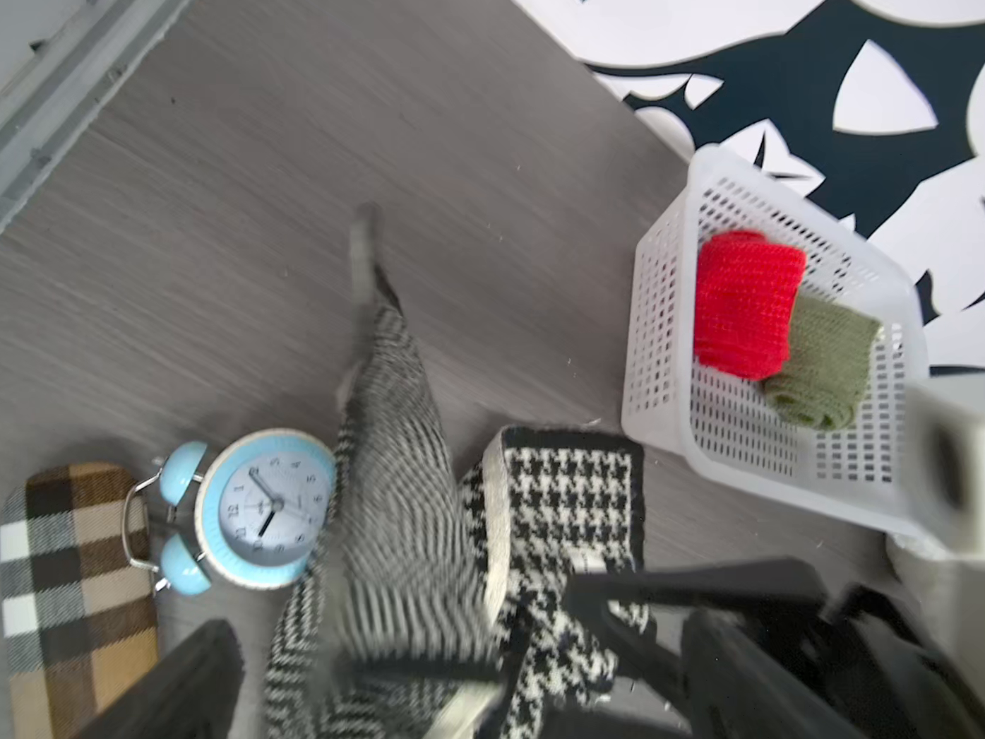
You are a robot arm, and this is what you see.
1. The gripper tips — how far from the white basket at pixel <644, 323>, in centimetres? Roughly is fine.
Around 40 centimetres, I'd say.
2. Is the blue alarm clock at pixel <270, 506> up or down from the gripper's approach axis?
Go down.
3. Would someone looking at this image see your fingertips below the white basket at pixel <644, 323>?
Yes.
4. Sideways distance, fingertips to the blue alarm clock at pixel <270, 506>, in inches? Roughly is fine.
4 inches to the left, more or less.
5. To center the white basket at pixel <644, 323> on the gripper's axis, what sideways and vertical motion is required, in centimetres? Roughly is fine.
Shift 18 centimetres to the right and 6 centimetres down.
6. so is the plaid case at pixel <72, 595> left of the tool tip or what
Yes
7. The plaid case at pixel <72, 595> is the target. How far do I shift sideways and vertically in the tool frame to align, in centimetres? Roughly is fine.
To center the plaid case at pixel <72, 595> on the tool axis, the gripper moves 19 centimetres to the left and 11 centimetres down.
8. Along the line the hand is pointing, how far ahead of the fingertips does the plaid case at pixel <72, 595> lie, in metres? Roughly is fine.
Approx. 0.10 metres.
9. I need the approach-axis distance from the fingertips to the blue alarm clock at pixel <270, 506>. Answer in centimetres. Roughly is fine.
Approximately 15 centimetres.
